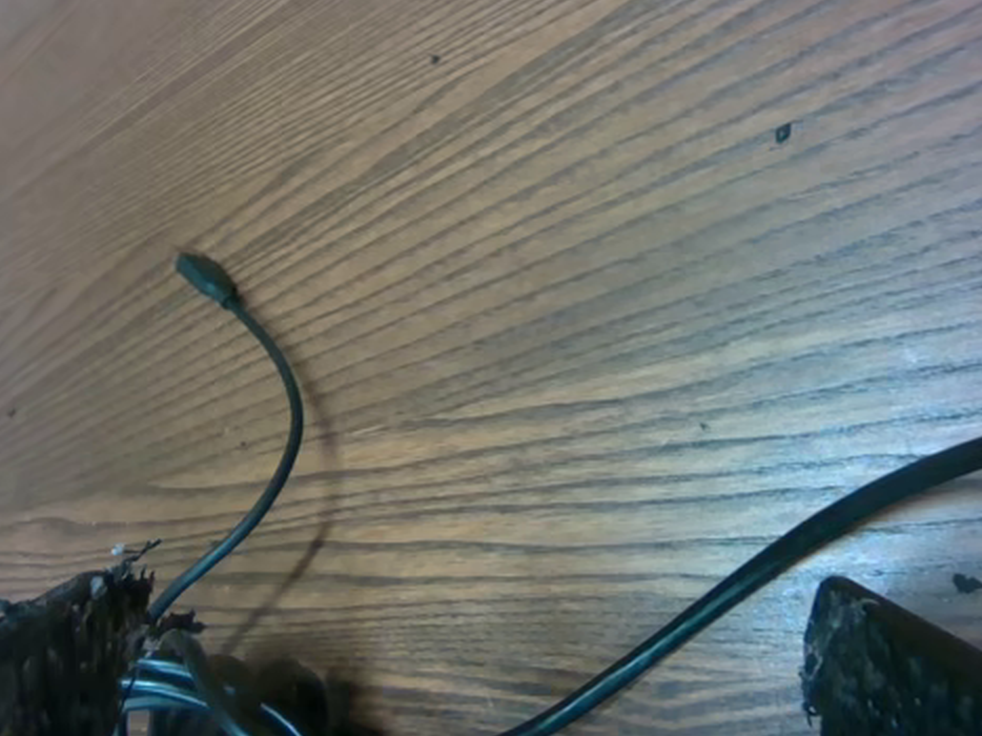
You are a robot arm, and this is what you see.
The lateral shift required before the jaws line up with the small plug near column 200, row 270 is 0.112 m left.
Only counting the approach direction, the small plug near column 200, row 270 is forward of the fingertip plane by 0.189 m.
